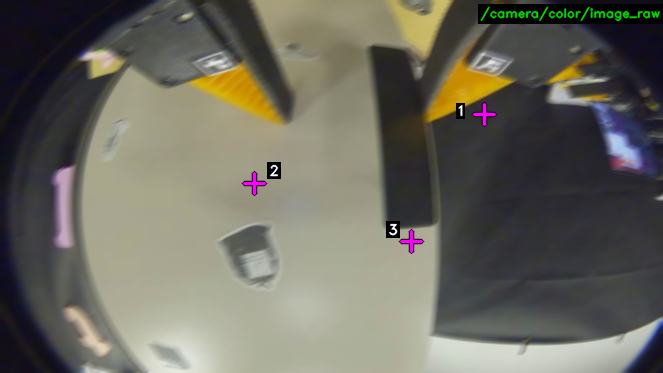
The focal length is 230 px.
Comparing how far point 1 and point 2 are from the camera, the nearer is point 2.
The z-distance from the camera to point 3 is 15.1 cm.
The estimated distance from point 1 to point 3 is 81.3 cm.
